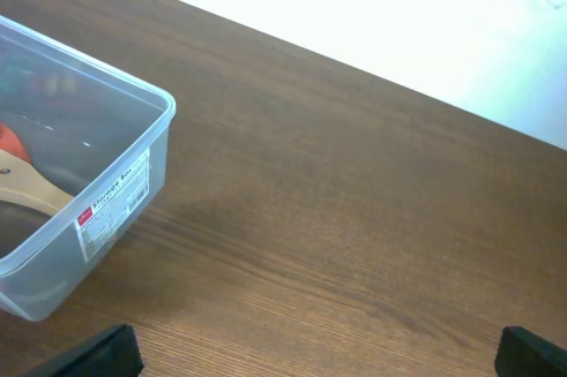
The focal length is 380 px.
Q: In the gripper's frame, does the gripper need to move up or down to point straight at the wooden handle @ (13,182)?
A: Move the gripper down.
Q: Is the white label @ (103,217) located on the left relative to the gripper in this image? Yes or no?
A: Yes.
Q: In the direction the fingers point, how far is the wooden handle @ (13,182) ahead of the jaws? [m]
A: 0.212 metres along the approach axis.
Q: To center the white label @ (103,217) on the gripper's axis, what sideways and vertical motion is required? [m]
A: The gripper should go 0.152 metres to the left and 0.047 metres down.
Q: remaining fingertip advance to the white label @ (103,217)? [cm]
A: 16.7 centimetres ahead.
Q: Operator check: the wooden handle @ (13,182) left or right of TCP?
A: It's left for the wooden handle @ (13,182).
